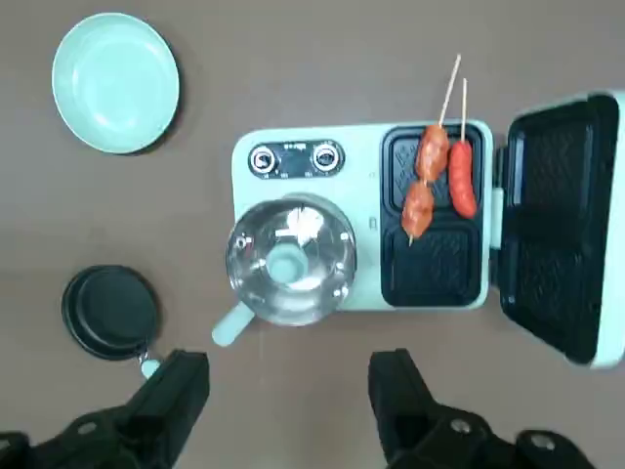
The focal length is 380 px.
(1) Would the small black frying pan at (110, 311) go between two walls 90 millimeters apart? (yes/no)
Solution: No.
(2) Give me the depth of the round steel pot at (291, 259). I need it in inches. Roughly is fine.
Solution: That's 17 inches.
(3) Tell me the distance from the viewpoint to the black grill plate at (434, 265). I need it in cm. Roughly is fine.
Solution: 52 centimeters or so.
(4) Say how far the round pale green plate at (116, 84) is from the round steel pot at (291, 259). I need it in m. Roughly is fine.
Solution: ~0.41 meters
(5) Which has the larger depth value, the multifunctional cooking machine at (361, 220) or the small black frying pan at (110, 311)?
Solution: I think the small black frying pan.
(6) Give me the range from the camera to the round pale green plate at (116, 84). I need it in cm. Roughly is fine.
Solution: I'd estimate 57 centimeters.
